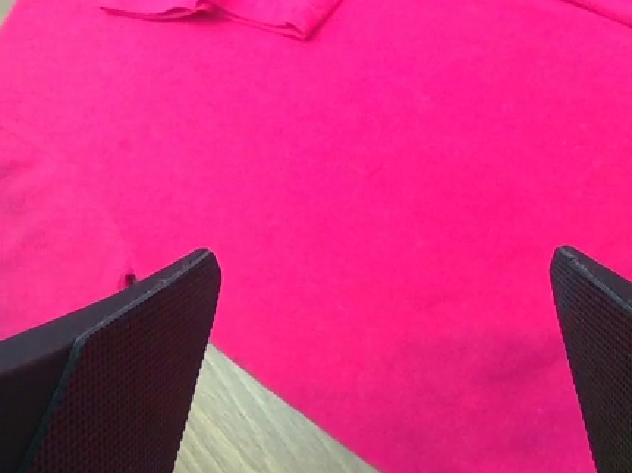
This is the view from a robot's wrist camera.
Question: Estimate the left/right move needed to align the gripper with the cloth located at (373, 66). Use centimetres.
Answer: left: 1.1 centimetres

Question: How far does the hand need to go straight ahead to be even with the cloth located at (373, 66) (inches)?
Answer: about 7.8 inches

